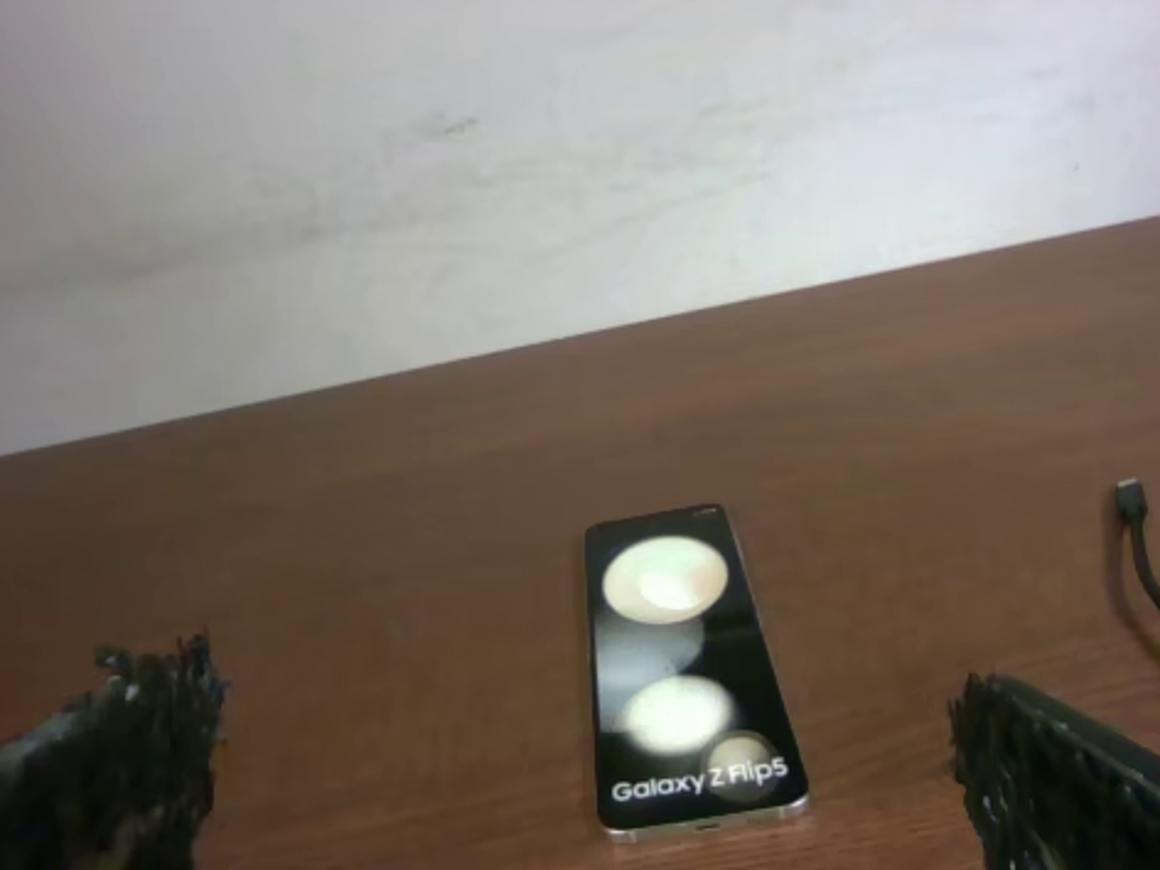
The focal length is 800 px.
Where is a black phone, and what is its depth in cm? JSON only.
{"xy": [689, 667], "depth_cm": 31.7}
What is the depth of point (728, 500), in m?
0.413
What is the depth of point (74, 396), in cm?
61.8
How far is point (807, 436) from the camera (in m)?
0.449
